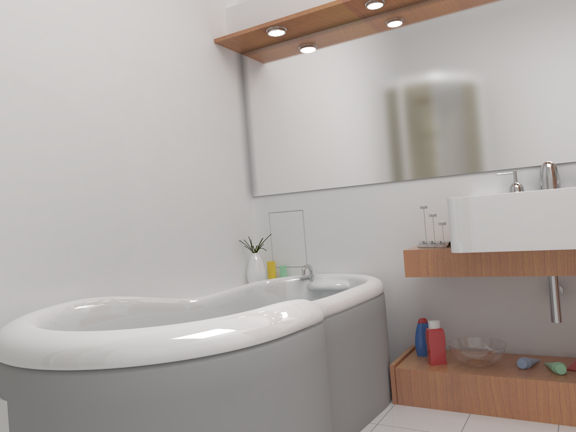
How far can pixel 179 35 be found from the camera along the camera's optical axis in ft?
8.53

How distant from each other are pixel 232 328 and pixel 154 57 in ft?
5.48

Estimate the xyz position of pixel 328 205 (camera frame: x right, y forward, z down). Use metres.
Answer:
(0.23, 2.83, -0.06)

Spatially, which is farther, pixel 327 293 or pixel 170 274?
pixel 327 293

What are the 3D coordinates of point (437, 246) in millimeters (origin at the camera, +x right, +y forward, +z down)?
(679, 2269, 139)

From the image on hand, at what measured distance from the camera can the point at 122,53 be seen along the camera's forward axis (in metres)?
2.26

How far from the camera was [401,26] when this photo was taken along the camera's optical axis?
2.57 m

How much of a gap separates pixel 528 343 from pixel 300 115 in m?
1.68

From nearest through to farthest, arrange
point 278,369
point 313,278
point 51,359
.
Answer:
point 51,359
point 278,369
point 313,278

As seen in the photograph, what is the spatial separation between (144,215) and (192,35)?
3.47 feet

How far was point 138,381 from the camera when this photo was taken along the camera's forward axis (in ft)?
3.77

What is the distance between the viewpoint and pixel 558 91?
2226 millimetres

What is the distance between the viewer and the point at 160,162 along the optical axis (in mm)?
2416

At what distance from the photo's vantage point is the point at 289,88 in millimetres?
2918

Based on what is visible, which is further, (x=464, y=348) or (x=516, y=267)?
(x=464, y=348)

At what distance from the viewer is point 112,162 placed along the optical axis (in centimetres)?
217

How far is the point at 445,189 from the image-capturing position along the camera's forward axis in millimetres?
2496

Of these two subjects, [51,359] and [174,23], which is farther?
[174,23]

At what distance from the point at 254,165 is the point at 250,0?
950mm

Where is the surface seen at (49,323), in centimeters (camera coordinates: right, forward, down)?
(-78, 162, 35)

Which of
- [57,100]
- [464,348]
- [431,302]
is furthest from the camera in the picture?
[431,302]

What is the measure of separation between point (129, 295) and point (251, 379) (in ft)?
3.71

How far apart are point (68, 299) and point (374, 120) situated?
5.63ft
